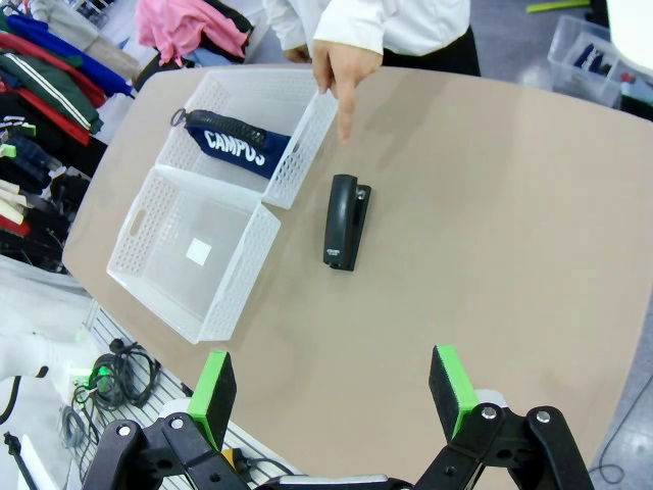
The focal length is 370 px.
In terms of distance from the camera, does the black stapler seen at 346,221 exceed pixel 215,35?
No

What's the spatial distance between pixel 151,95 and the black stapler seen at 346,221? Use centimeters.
Around 76.2 cm.

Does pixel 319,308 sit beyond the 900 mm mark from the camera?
No

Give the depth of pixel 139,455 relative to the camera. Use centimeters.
I'd say 8.1 cm.

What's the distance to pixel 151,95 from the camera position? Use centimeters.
Depth: 87.2 cm.

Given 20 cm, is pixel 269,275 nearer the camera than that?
No

